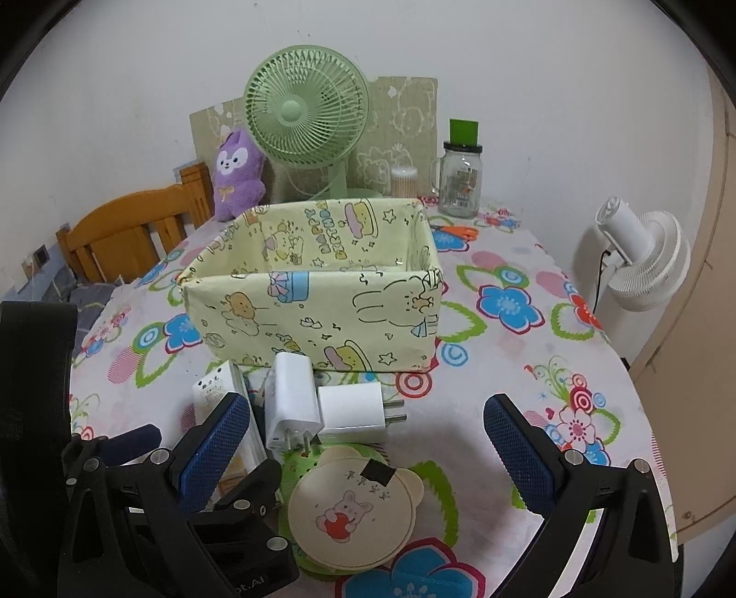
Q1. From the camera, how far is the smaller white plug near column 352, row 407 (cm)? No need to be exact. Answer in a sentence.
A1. In this image, the depth of the smaller white plug near column 352, row 407 is roughly 18 centimetres.

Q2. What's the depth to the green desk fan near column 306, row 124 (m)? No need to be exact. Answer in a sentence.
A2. The camera sees the green desk fan near column 306, row 124 at a depth of 0.34 metres.

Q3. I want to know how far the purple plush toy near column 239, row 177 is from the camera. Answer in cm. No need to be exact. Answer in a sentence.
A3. The camera is separated from the purple plush toy near column 239, row 177 by 50 centimetres.

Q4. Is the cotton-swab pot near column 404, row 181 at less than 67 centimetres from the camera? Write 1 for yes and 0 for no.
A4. 1

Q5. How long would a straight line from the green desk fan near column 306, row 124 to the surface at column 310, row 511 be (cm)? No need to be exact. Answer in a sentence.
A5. Between the green desk fan near column 306, row 124 and the surface at column 310, row 511, the distance is 44 centimetres.

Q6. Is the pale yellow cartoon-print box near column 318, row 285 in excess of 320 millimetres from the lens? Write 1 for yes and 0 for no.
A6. 0

